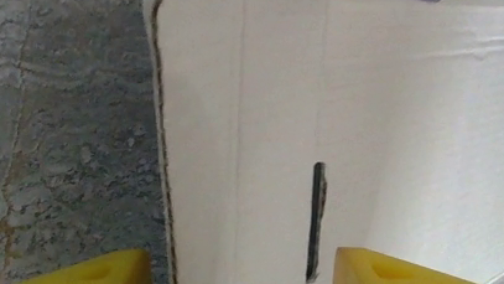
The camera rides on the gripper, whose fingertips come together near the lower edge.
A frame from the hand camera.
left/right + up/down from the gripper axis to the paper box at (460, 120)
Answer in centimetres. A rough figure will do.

You'd move 9 centimetres to the right and 2 centimetres down.

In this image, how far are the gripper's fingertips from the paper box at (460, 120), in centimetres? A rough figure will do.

The gap is 14 centimetres.

